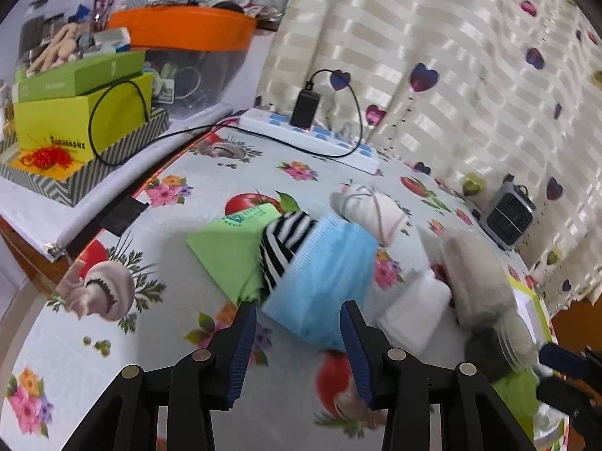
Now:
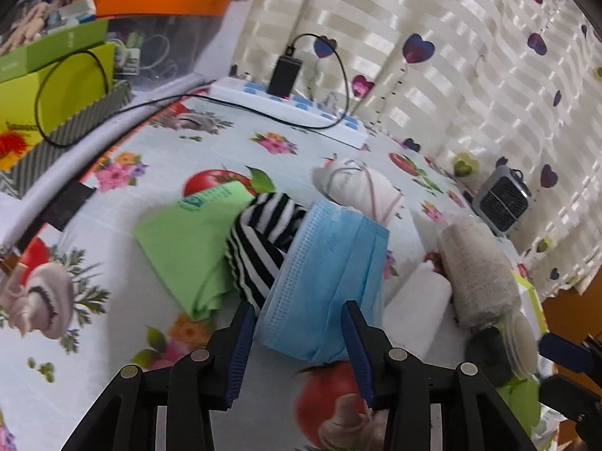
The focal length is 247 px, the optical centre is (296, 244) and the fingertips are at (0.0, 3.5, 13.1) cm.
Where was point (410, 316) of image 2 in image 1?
[411, 316]
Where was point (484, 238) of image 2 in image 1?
[482, 249]
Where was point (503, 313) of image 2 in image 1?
[498, 314]
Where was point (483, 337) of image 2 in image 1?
[481, 336]
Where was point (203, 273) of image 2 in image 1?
[246, 272]
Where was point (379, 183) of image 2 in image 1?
[385, 205]
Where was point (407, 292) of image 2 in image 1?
[409, 296]
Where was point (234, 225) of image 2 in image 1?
[262, 234]
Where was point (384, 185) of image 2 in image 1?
[389, 207]
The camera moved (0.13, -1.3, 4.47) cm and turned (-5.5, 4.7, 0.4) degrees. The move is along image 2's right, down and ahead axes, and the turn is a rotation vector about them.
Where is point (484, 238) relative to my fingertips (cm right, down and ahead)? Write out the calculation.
Same point in image 1: (482, 249)
Lens distortion: noticeable, but triangulation still works here
With the camera's turn undone = (482, 249) rotated by (5.5, -4.7, -0.4) degrees = (452, 224)
Shift in x = 452 − 484 = -32 px
Pixels from centre = 452 − 296 = 156 px
Depth = (focal length × move right − pixels from centre × move ahead) ÷ shift = (247 × 0.13 − 156 × 4.47) ÷ (-32) = (32.11 − 697.32) ÷ (-32) = -665.21 ÷ (-32) = 20.8 cm
Right of the camera ≈ 20.3 cm
Down from the camera ≈ -0.6 cm
Offset = (right, down, depth) − fingertips = (20.3, -0.6, 20.8) − (0.0, 3.5, 13.1) = (20.3, -4.1, 7.7) cm
Between the fingers? no
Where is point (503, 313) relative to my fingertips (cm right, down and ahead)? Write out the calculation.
Same point in image 1: (498, 314)
Lens distortion: too large to triangulate
Depth by eye ≈ 15.5 cm
Right of the camera ≈ 18.5 cm
Down from the camera ≈ 6.1 cm
Offset = (right, down, depth) − fingertips = (18.5, 6.1, 15.5) − (0.0, 3.5, 13.1) = (18.5, 2.6, 2.4) cm
Between the fingers? no
